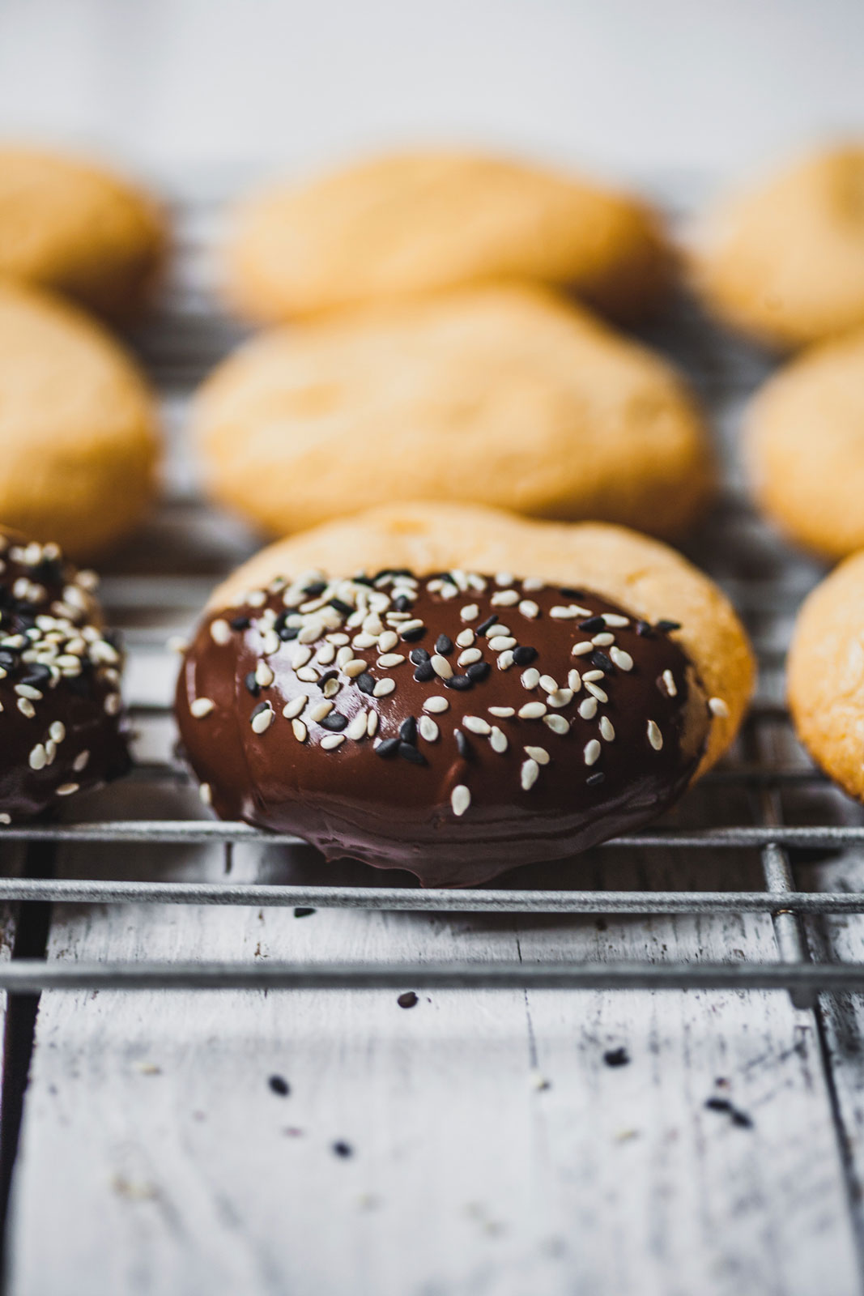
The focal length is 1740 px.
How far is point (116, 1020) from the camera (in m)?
0.17
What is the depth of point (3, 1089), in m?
0.16
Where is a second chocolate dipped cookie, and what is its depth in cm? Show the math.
Location: (460, 693)
Endpoints: (176, 705), (747, 674)
Span in the image = √((747 − 176)² + (705 − 674)²) = 572 px
True span ≈ 5.6 cm
Distance = focal length × true span ÷ span in the image = 1740 × 5.6 ÷ 572 = 17.0 cm
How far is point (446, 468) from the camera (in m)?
0.20
